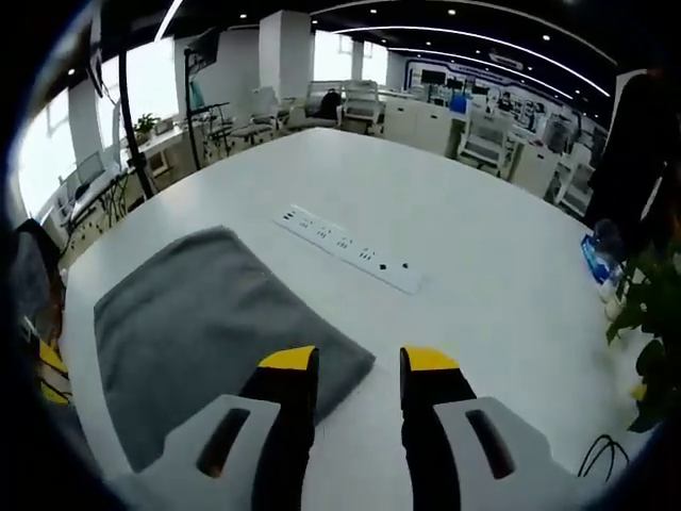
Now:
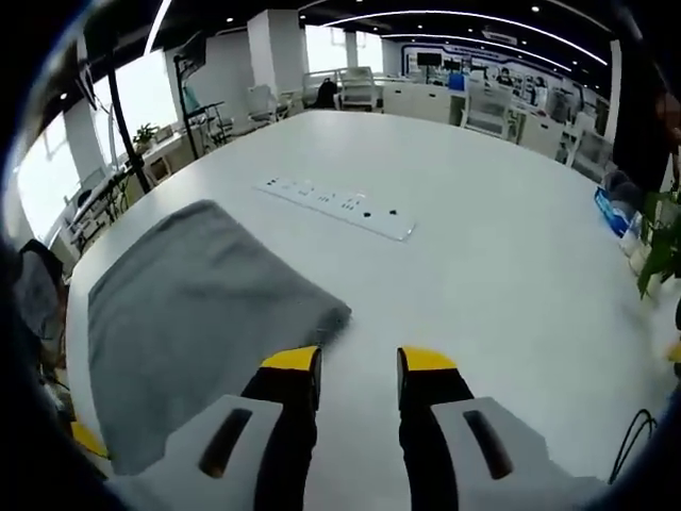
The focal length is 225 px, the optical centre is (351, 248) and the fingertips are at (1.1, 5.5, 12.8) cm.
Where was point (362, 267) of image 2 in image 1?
[380, 320]
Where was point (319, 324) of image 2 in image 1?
[346, 376]
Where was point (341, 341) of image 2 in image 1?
[361, 387]
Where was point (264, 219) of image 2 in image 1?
[286, 260]
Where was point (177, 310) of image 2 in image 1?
[194, 344]
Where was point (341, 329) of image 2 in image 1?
[363, 377]
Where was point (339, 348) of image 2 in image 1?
[359, 394]
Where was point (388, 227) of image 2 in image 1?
[401, 280]
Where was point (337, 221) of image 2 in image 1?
[356, 271]
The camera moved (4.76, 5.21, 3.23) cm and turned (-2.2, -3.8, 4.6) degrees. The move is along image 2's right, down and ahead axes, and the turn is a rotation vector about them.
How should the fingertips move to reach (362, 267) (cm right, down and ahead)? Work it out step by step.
Match in image 1: (380, 320)
Lens distortion: too large to triangulate
Estimated depth ~ 22.6 cm
Right of the camera = (x - centre x) * depth / focal length = (362 - 351) * 22.6 / 225 = 1.1 cm
Down from the camera = (y - centre y) * depth / focal length = (267 - 248) * 22.6 / 225 = 1.9 cm
From the fingertips = (right, down, depth) - fingertips = (1.1, 1.9, 22.6) - (1.1, 5.5, 12.8) = (0.0, -3.6, 9.8) cm
If I closed now, would that point be between the fingertips? no
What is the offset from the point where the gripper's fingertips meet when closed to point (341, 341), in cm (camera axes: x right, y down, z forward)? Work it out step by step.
Match in image 1: (361, 387)
Lens distortion: too large to triangulate
Estimated depth ~ 17.2 cm
Right of the camera ~ -0.8 cm
Down from the camera ~ 7.6 cm
From the fingertips = (right, down, depth) - fingertips = (-0.8, 7.6, 17.2) - (1.1, 5.5, 12.8) = (-1.9, 2.1, 4.4) cm
If I closed now, would that point be between the fingertips? no
